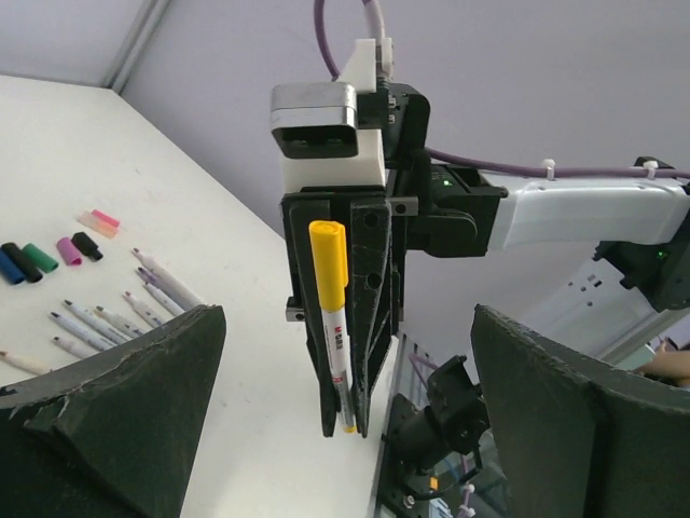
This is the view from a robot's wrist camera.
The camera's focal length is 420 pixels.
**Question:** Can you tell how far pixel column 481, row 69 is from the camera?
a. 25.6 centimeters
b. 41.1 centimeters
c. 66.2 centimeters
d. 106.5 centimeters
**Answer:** c

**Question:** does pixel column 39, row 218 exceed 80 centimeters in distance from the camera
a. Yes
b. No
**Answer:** b

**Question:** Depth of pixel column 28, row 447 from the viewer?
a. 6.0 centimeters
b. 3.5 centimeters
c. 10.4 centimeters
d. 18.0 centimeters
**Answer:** a

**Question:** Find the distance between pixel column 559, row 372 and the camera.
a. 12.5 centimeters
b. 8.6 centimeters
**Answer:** b

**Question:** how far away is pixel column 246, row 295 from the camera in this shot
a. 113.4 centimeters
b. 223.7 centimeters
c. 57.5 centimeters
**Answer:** c

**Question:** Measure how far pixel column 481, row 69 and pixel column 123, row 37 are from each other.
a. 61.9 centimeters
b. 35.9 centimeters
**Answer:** a

